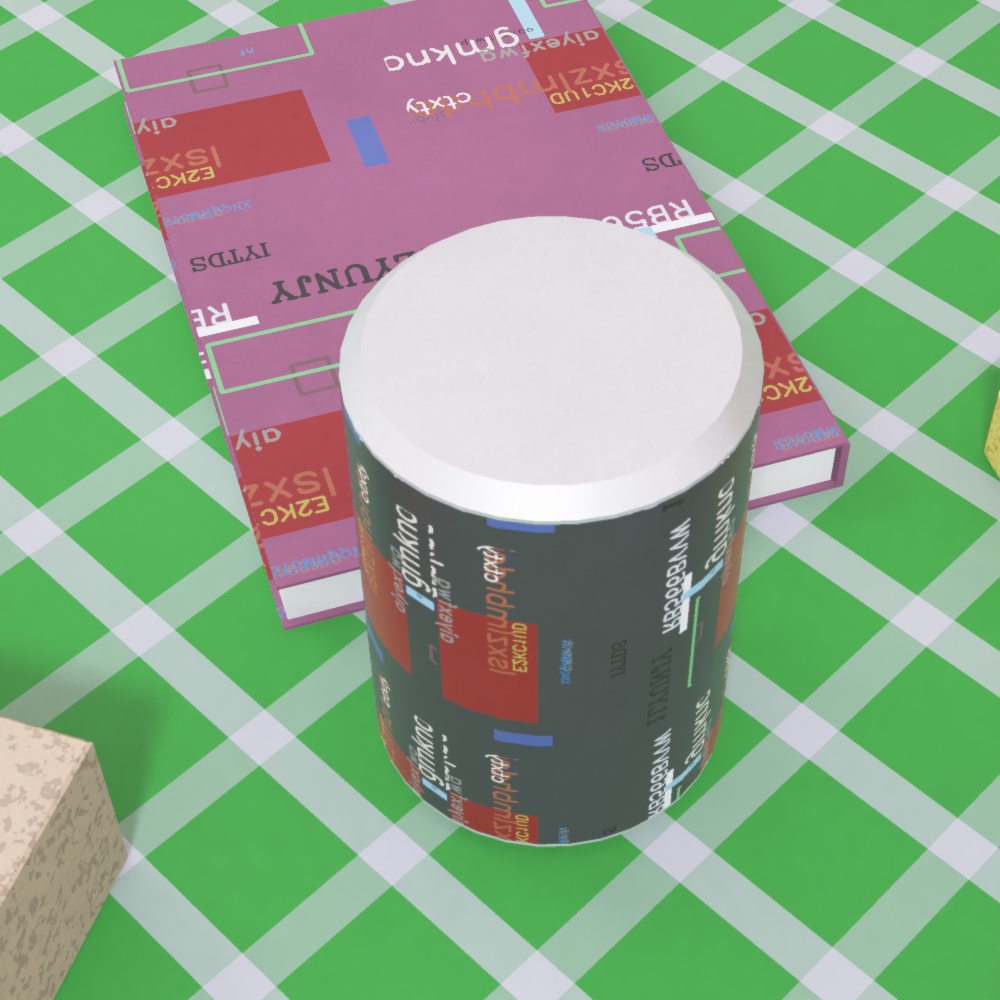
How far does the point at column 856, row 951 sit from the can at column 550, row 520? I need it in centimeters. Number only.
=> 12.4
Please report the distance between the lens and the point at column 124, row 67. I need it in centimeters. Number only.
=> 54.5
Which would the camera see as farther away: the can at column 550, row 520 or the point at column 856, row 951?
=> point at column 856, row 951
